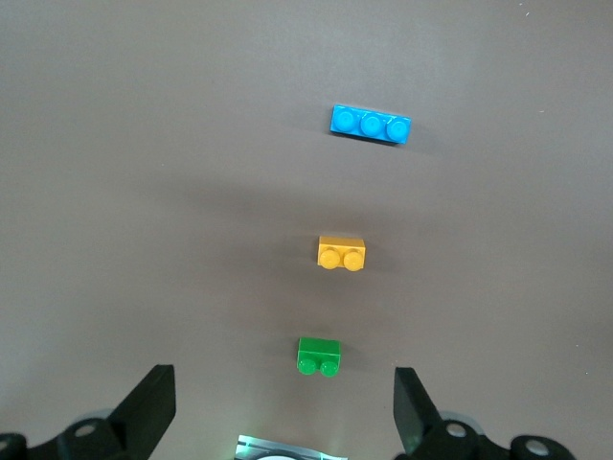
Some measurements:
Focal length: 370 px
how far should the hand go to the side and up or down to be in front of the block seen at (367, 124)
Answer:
right 7.8 centimetres and up 16.7 centimetres
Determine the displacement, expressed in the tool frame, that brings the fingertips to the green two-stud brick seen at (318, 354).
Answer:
right 2.3 centimetres, down 14.8 centimetres and forward 37.3 centimetres
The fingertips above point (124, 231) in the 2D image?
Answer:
no
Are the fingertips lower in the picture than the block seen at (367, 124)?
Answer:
yes
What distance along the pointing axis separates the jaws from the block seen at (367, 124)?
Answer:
around 29.0 centimetres
